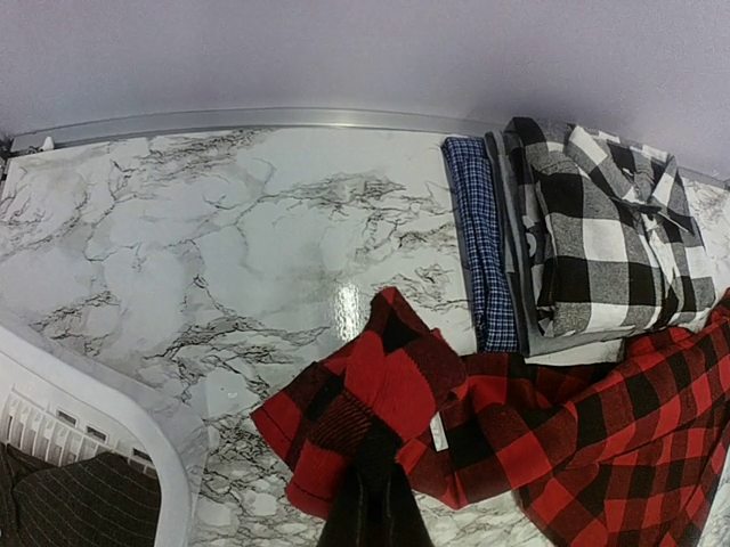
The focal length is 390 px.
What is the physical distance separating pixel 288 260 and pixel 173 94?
202 millimetres

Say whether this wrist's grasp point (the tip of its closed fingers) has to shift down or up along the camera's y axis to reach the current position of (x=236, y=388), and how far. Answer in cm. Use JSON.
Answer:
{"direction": "down", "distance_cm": 3.3}

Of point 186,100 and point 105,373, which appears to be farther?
point 186,100

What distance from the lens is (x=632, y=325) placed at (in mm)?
283

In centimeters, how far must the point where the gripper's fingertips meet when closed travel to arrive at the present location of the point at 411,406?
2.3

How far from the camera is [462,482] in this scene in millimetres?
273

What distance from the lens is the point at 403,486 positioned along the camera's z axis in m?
0.08

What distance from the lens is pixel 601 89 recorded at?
325 mm

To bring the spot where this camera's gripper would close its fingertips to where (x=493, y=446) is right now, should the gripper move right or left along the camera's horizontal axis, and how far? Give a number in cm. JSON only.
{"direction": "right", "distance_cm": 9.5}

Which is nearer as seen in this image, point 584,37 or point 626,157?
point 584,37

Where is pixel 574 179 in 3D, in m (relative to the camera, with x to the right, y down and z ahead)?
(0.163, -0.082, 0.275)

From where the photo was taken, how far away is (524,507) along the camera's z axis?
0.30 meters

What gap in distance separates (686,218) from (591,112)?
0.16 metres

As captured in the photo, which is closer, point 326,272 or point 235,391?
point 235,391

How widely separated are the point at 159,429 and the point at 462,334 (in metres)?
0.27

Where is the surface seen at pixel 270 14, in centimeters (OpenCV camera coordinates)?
(-7.8, -20.5, 23.9)

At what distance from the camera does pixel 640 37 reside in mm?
245

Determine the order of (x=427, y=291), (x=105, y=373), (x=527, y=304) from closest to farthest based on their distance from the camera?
(x=105, y=373) → (x=527, y=304) → (x=427, y=291)

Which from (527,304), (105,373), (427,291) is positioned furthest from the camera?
(427,291)

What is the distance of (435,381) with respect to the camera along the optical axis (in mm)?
101

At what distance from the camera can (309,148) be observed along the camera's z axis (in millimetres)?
347

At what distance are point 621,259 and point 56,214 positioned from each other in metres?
0.52

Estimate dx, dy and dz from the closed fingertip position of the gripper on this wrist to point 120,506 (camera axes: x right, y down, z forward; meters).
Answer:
(-0.167, 0.096, 0.094)

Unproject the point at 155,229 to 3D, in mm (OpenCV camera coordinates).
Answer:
(-192, -46, 304)

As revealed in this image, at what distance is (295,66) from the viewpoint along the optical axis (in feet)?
0.98

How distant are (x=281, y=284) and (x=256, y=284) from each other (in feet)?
0.07

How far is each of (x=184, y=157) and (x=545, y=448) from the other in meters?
0.40
